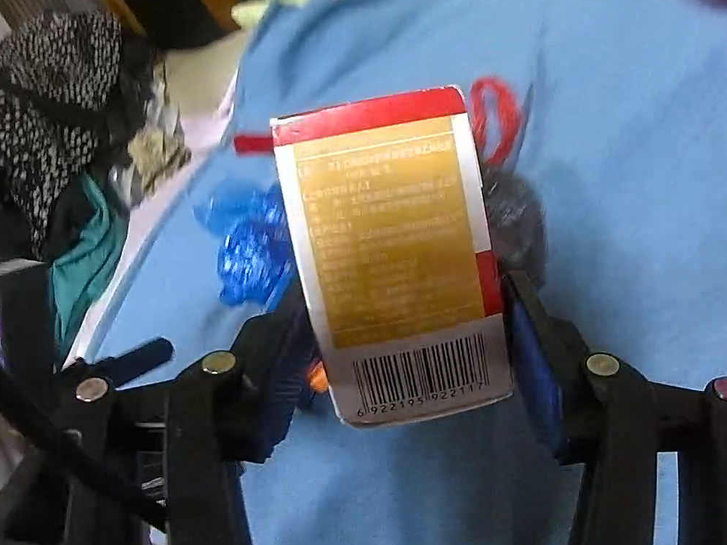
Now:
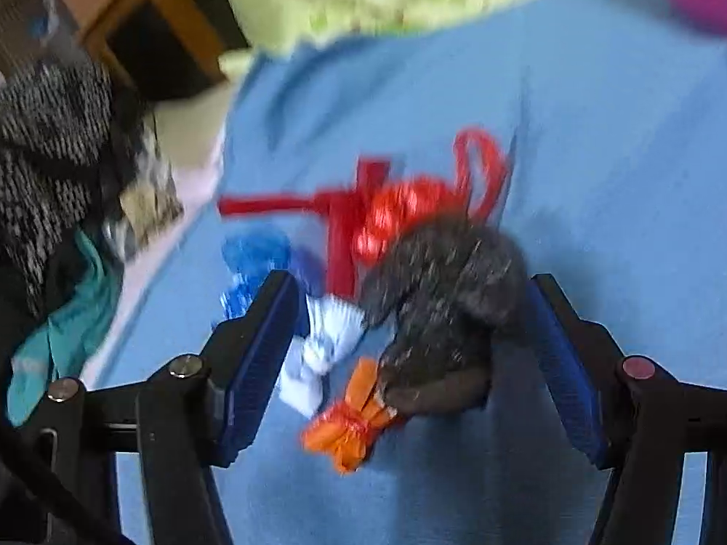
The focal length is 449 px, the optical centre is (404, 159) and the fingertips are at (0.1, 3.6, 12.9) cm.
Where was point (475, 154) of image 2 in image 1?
[491, 102]
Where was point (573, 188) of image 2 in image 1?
[587, 140]
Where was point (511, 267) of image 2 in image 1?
[526, 210]
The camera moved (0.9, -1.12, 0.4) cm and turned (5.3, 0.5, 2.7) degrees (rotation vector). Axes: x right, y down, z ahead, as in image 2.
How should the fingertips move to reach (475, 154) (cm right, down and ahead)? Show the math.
In image 1: (491, 102)
Lens distortion: too large to triangulate
Depth by eye ≈ 34.6 cm
Right of the camera = (x - centre x) × depth / focal length = (475 - 404) × 34.6 / 449 = 5.5 cm
Down from the camera = (y - centre y) × depth / focal length = (154 - 159) × 34.6 / 449 = -0.4 cm
From the fingertips = (right, down, depth) - fingertips = (5.5, -0.4, 34.6) - (0.1, 3.6, 12.9) = (5.4, -4.0, 21.7) cm
Between the fingers? no
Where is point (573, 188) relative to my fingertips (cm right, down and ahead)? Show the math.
In image 1: (587, 140)
Lens distortion: too large to triangulate
Depth by eye ≈ 28.5 cm
Right of the camera ≈ 11.3 cm
Down from the camera ≈ 2.0 cm
From the fingertips = (right, down, depth) - fingertips = (11.3, 2.0, 28.5) - (0.1, 3.6, 12.9) = (11.2, -1.6, 15.6) cm
Between the fingers? no
